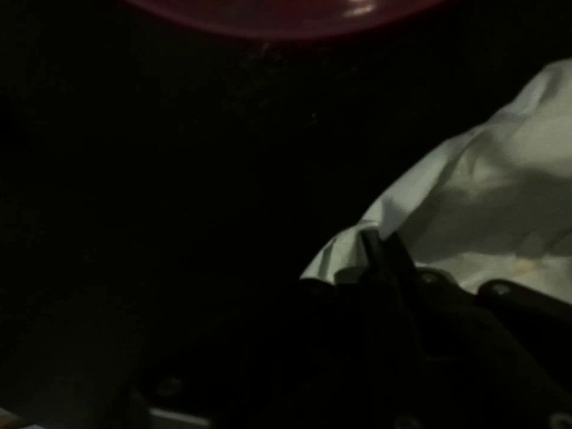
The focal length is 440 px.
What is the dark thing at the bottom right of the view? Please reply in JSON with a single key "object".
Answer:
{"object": "robot gripper"}
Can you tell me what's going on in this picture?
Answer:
In a very dim scene, a dark robotic gripper is at a crumpled whitish cloth on a black surface, with the edge of a reddish rounded object at the top.
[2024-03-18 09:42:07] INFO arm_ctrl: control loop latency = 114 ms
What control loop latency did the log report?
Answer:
The log reported a control loop latency of 114 ms.
Which is the more distant of the spot at column 561, row 160 and the spot at column 127, row 295?
Answer:
spot at column 127, row 295
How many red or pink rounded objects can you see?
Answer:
There is one.
